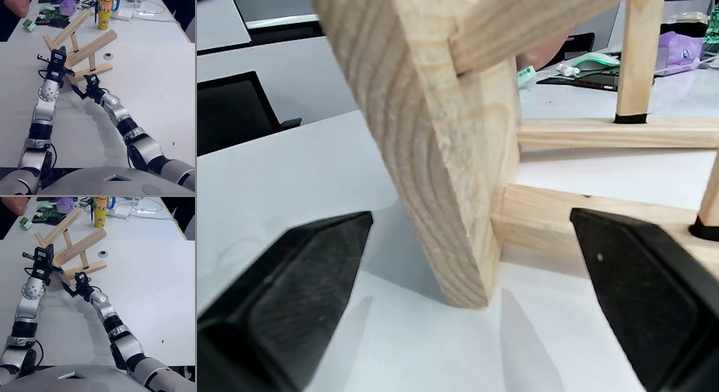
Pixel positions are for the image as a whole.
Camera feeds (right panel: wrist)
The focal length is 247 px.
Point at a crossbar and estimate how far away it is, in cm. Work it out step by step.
Position in the image: (638, 57)
Endpoints: (621, 59), (656, 62)
Apparent size = √((656 − 621)² + (62 − 59)²) = 35 px
True size ≈ 2.9 cm
Depth = focal length × true size / apparent size = 247 × 2.9 / 35 = 20.5 cm
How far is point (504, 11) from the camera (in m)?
0.077
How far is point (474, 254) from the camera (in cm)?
10.8
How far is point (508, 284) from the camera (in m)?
0.145
